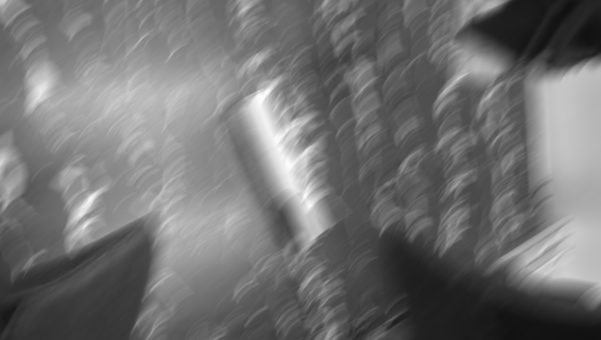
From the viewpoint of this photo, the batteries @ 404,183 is 484 mm away.
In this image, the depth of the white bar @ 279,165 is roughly 352 mm.
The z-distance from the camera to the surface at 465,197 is 579 mm.
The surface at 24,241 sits 260 mm from the camera.
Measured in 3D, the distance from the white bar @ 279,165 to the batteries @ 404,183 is 201 mm.
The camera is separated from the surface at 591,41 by 309 mm.
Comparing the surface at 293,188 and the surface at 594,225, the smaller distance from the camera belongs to the surface at 293,188.
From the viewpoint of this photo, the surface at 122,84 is 296 mm away.
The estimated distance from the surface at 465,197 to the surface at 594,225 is 329 mm.
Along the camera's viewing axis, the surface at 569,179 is 729 mm out.
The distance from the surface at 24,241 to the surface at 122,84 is 139 mm.
